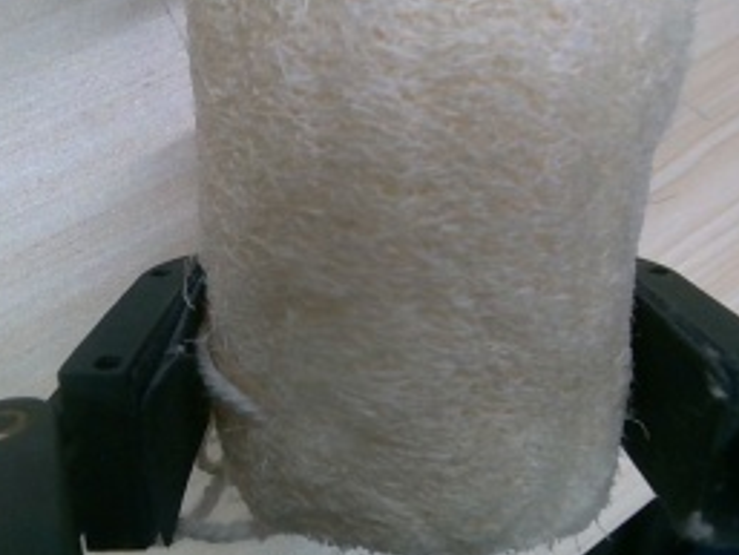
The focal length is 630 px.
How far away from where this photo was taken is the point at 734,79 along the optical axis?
194 mm

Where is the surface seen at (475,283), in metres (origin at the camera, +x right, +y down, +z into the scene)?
(0.011, 0.001, 0.063)

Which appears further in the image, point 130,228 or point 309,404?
point 130,228

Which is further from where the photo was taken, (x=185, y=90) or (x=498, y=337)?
(x=185, y=90)

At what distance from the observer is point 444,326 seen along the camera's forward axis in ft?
0.21

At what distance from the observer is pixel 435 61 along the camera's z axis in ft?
0.18

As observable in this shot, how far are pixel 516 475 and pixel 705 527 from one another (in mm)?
25

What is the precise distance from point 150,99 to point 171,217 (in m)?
0.03

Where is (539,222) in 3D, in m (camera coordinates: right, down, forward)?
(0.017, -0.005, 0.062)

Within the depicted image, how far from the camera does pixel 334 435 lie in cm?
7.0

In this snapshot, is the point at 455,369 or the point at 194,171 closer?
the point at 455,369

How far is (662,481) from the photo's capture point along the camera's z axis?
0.08 m

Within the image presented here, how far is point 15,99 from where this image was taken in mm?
130

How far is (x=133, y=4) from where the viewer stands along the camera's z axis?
136mm

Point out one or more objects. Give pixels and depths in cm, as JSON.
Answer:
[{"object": "pale loofah", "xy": [424, 231], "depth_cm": 6.1}]

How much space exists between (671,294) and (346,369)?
1.90 inches

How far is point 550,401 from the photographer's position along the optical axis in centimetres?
7.0

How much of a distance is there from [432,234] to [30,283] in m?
0.11
